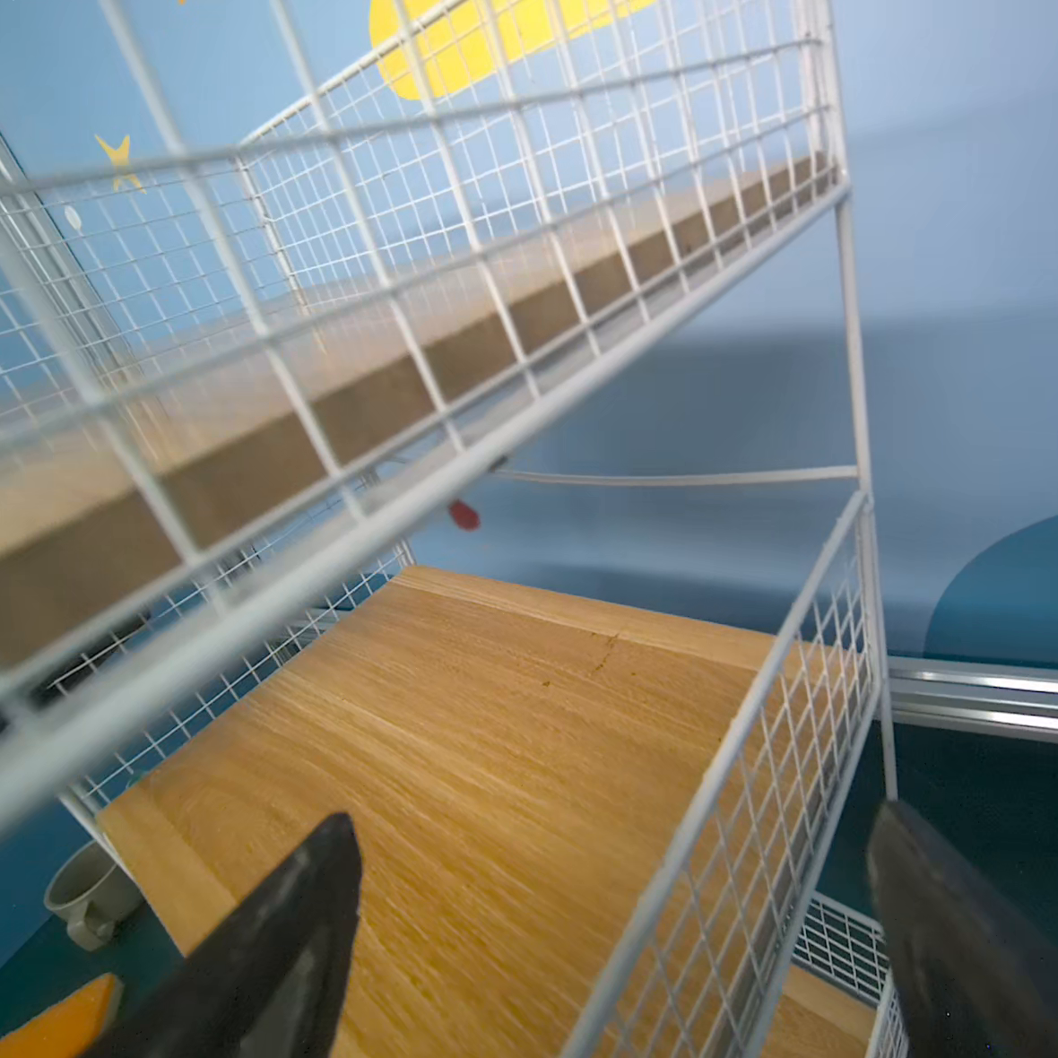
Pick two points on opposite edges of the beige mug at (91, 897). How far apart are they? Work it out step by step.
Actual span ≈ 7.6 cm
Endpoints: (63, 865), (117, 927)
Span in pixels = √((117 - 63)² + (927 - 865)²) = 82 px
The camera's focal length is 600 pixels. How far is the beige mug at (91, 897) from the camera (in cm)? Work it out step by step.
Depth = focal length × actual span / span in pixels = 600 × 7.6 / 82 = 55.6 cm
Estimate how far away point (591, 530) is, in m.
0.53
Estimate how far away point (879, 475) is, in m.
0.39
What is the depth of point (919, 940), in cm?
8.1
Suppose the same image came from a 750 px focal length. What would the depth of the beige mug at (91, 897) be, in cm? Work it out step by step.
Depth = focal length × actual span / span in pixels = 750 × 7.6 / 82 = 69.5 cm
